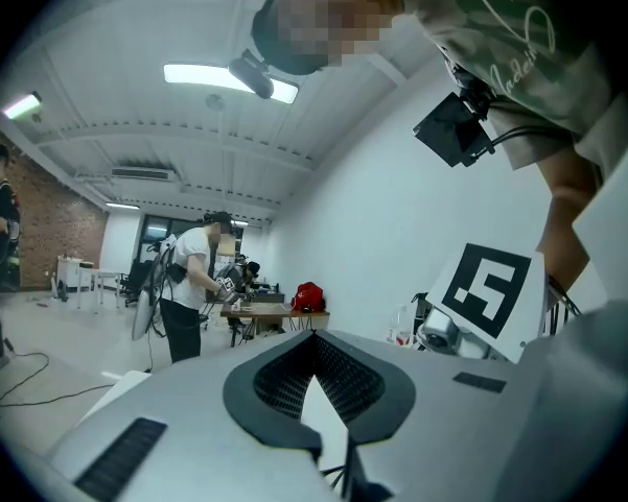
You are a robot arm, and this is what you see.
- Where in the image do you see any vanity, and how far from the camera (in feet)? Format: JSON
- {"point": null, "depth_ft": null}
